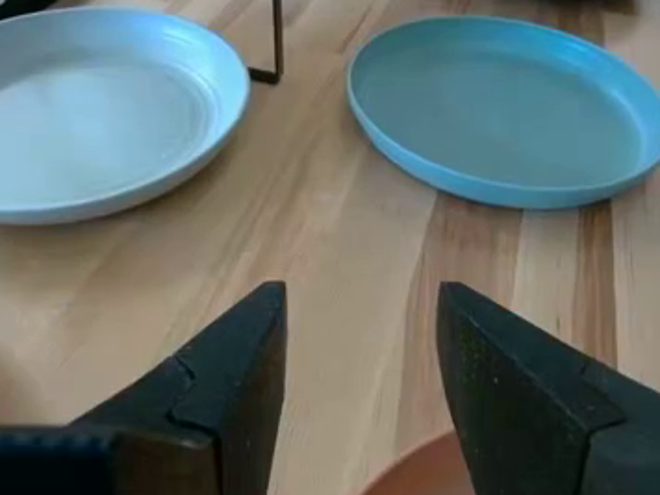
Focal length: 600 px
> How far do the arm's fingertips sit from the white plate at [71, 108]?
30.0cm.
